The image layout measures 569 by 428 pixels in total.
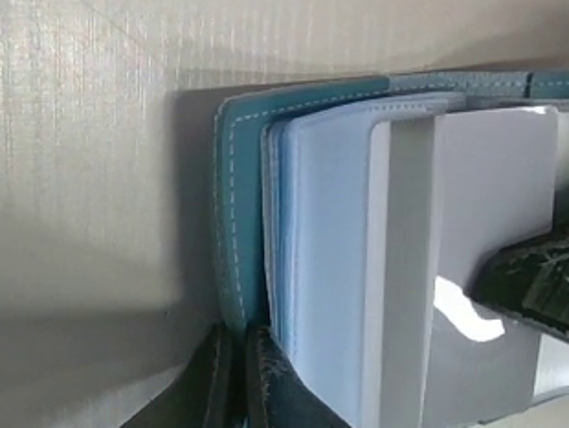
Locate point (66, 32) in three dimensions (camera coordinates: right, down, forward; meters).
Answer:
(-0.034, -0.028, 0.112)

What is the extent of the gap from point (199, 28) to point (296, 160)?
0.095ft

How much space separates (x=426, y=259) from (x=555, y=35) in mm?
90

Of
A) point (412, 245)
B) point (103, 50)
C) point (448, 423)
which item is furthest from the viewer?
point (448, 423)

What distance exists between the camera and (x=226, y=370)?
0.381ft

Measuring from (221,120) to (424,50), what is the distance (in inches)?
2.60

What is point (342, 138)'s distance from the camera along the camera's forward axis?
0.459 feet

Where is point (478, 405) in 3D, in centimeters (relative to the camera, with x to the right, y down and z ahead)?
(5.0, 4.9, 18.5)

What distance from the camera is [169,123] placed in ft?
0.421

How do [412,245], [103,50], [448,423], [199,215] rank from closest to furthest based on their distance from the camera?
[103,50] < [199,215] < [412,245] < [448,423]

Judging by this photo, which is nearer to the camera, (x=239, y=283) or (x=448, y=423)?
(x=239, y=283)

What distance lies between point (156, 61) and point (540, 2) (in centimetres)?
12.5

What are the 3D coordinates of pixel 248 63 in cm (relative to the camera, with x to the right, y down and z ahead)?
(-0.7, -2.8, 13.8)

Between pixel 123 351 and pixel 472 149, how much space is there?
0.087 meters

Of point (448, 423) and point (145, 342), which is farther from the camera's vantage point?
point (448, 423)

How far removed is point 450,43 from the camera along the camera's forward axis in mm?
179

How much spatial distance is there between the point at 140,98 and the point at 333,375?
71 mm

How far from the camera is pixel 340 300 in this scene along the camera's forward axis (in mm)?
149

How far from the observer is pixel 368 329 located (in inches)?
6.15

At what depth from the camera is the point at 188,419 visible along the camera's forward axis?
0.092 meters

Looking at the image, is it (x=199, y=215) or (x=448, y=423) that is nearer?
(x=199, y=215)

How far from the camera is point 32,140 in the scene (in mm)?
112

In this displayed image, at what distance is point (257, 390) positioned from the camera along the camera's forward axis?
105 millimetres
